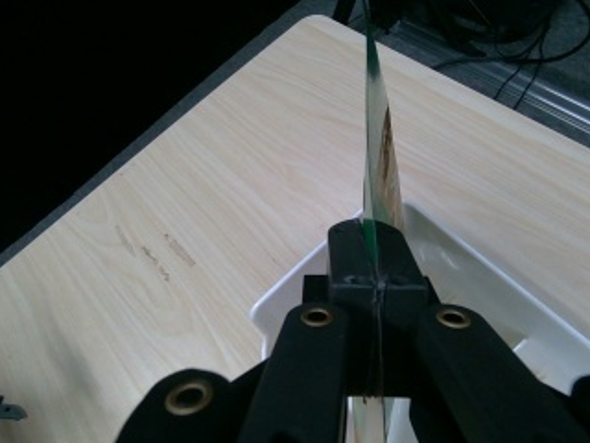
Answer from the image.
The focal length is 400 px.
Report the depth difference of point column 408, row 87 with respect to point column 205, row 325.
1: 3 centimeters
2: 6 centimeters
2
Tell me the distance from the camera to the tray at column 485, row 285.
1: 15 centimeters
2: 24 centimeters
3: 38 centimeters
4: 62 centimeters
2
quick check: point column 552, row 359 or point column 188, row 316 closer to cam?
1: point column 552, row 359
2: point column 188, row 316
1
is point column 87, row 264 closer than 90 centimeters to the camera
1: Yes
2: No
1
